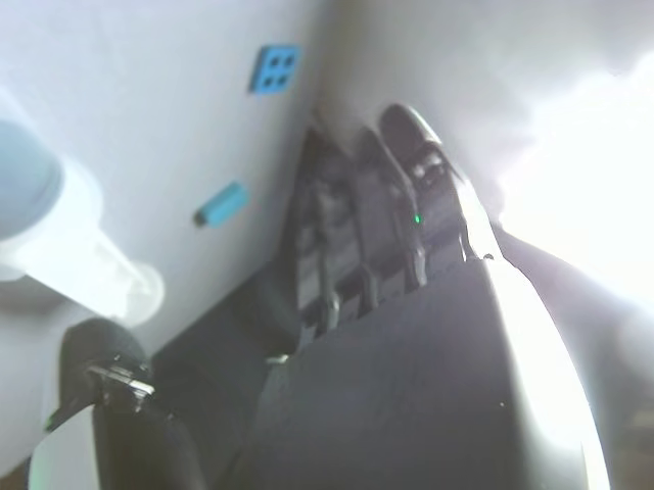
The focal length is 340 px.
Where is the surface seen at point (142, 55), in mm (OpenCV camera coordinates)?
(-137, -136, 220)

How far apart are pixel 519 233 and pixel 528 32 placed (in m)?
0.226

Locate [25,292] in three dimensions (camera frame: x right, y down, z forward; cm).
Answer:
(-27.5, 2.7, 27.9)

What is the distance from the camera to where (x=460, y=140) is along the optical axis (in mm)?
417

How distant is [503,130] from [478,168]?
0.180 ft

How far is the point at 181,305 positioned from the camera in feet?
1.782

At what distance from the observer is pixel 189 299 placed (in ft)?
1.814

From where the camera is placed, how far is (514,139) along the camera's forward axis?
15.01 inches

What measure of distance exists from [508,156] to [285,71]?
10.45 inches

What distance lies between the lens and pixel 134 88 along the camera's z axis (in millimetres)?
231

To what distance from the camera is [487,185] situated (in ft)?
1.410

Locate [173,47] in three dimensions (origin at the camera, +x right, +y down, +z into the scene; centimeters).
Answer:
(-12.3, -14.9, 23.2)

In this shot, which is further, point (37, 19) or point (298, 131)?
point (298, 131)

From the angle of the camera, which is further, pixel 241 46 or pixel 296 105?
pixel 296 105

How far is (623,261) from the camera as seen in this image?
389mm

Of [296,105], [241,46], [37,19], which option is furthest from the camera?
[296,105]

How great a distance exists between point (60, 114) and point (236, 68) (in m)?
0.142

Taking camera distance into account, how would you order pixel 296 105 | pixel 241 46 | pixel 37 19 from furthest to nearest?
pixel 296 105 → pixel 241 46 → pixel 37 19

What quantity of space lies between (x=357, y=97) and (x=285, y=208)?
0.760 ft

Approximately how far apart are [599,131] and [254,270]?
1.973ft

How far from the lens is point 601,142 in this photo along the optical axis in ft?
1.117

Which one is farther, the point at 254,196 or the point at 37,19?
the point at 254,196

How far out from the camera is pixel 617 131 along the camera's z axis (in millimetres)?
331
